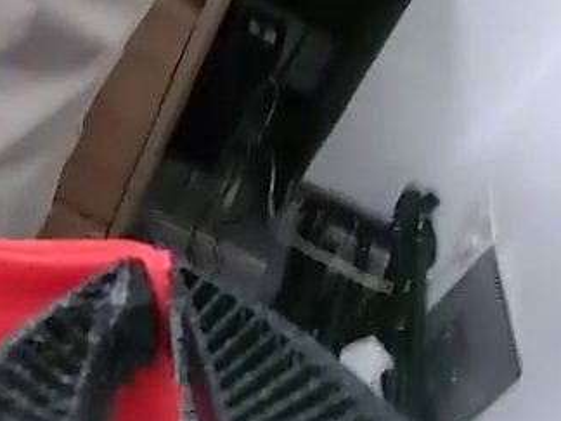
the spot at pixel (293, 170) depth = 140.3 centimeters.
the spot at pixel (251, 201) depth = 137.8 centimeters.
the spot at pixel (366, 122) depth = 143.7 centimeters.
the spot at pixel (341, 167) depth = 147.6 centimeters.
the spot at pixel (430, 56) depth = 133.0 centimeters.
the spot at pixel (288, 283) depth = 128.3 centimeters.
